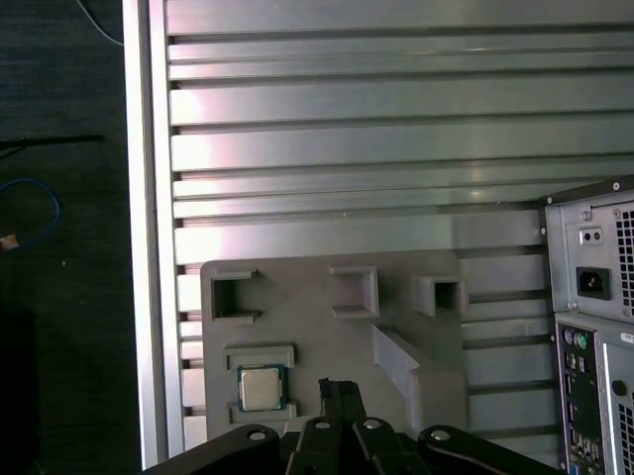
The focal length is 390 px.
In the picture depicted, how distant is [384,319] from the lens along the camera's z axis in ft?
1.090

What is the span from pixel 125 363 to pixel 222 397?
38.58 inches

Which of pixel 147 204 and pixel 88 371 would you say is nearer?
pixel 147 204

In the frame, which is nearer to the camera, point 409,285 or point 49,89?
point 409,285

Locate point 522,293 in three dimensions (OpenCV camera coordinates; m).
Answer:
(0.182, 0.045, 0.346)

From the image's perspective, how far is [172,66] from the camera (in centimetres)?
33.7

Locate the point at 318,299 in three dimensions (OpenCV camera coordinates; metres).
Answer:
(0.001, 0.048, 0.329)

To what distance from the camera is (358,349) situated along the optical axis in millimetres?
329

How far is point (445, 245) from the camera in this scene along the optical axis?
34.2cm

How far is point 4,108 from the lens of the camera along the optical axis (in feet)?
3.805

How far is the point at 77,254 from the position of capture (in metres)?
1.154

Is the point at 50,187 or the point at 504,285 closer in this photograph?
the point at 504,285

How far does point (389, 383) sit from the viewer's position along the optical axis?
330 millimetres

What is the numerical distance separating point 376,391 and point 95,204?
1.122m

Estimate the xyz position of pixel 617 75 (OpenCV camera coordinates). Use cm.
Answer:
(27.5, -15.3, 35.4)

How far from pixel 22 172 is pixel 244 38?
3.798 feet

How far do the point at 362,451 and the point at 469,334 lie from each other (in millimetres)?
271

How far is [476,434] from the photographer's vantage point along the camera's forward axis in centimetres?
33.7

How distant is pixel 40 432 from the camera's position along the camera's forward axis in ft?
3.679

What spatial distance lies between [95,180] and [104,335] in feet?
1.520

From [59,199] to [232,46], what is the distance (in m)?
1.076
